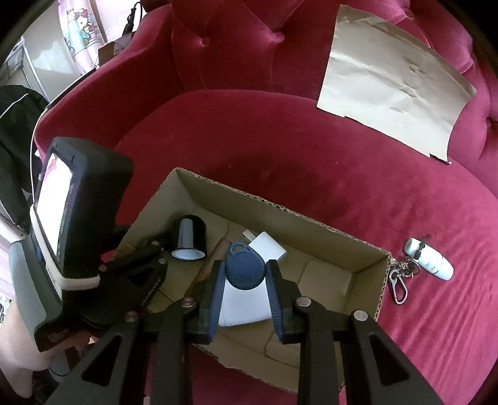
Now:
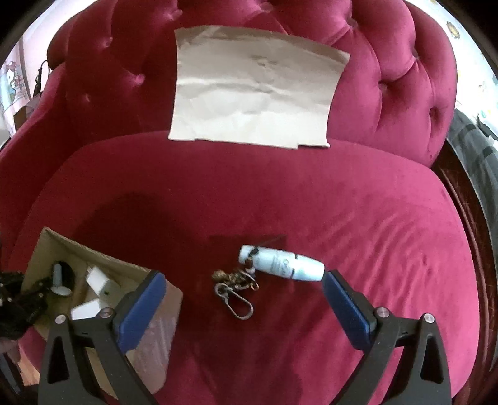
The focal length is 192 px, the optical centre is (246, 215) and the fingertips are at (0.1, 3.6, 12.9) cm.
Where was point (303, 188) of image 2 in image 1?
[438, 197]
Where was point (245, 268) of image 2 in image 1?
[406, 258]
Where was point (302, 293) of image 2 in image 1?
[434, 288]
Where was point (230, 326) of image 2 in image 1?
[389, 309]
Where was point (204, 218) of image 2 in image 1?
[372, 201]
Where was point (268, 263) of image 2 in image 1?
[427, 258]
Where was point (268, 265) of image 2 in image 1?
[427, 260]
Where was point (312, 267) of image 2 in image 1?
[448, 268]
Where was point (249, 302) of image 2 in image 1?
[406, 289]
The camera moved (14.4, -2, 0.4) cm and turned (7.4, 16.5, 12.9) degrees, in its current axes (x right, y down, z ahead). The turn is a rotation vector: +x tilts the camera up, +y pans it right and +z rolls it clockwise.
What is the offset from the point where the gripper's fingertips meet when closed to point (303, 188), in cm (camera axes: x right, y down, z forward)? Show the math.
In image 1: (438, 197)
Lens distortion: too large to triangulate
Depth ≈ 26.4 cm
Right of the camera ≈ 8.1 cm
Down from the camera ≈ -3.8 cm
From the fingertips = (right, down, depth) − fingertips = (8.1, -3.8, 26.4) − (0.1, 3.6, 12.9) = (8.0, -7.4, 13.5) cm
If I closed now, would that point be between the fingertips? no
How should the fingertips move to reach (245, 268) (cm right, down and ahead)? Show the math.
In image 1: (406, 258)
Lens distortion: too large to triangulate
Depth ≈ 19.1 cm
Right of the camera = (x − centre x) × depth ÷ focal length = (245 − 246) × 19.1 ÷ 192 = -0.1 cm
Down from the camera = (y − centre y) × depth ÷ focal length = (268 − 215) × 19.1 ÷ 192 = 5.3 cm
From the fingertips = (right, down, depth) − fingertips = (-0.1, 5.3, 19.1) − (0.1, 3.6, 12.9) = (-0.2, 1.7, 6.2) cm
If I closed now, would that point be between the fingertips? no
